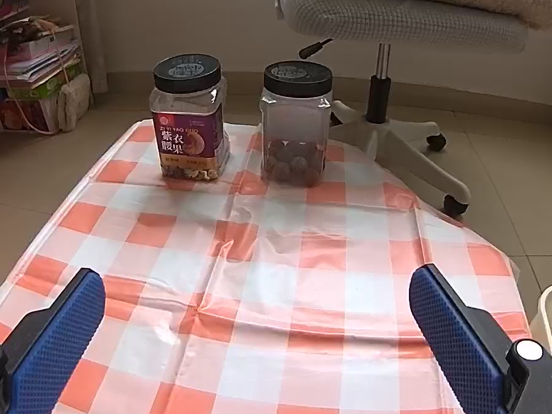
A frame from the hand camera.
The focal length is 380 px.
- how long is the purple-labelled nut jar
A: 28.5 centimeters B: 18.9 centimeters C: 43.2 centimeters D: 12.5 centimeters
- B: 18.9 centimeters
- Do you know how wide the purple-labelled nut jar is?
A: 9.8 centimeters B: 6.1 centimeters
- A: 9.8 centimeters
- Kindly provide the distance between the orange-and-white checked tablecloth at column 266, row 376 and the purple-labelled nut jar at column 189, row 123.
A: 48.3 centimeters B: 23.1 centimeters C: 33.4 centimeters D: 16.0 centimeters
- C: 33.4 centimeters
